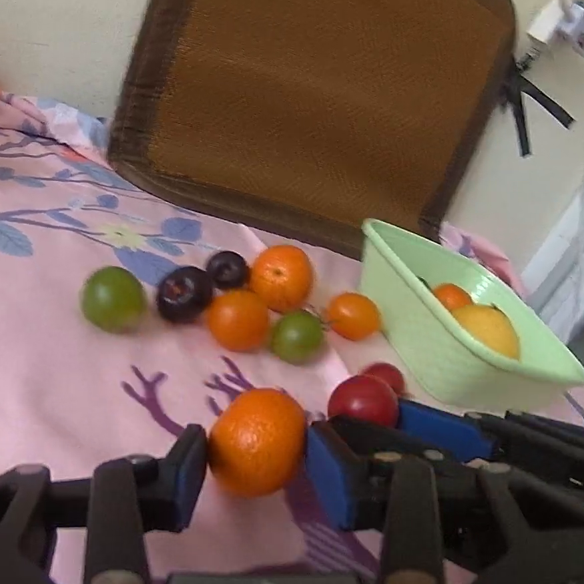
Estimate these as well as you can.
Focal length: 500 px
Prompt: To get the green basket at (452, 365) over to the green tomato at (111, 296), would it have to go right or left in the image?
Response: left

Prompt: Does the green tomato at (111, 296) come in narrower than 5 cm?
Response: yes

